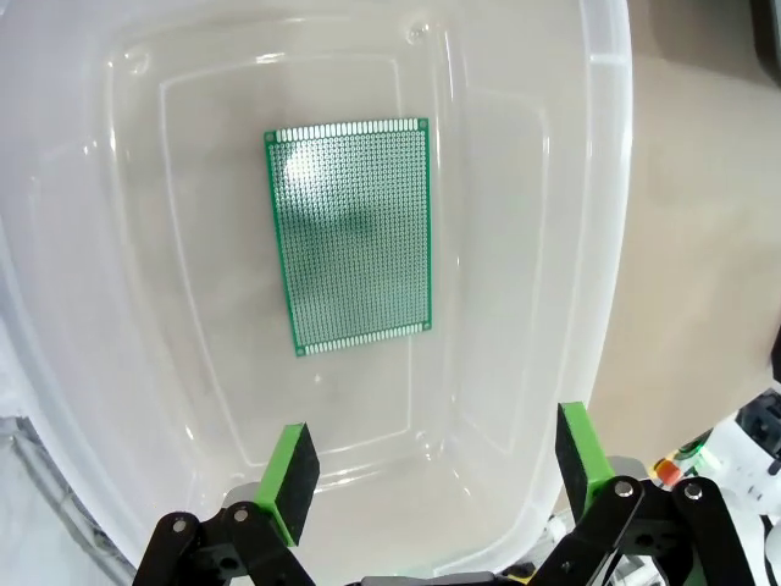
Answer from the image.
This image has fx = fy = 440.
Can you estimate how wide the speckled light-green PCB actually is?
Roughly 8.3 cm.

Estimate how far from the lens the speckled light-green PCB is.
Roughly 22.6 cm.

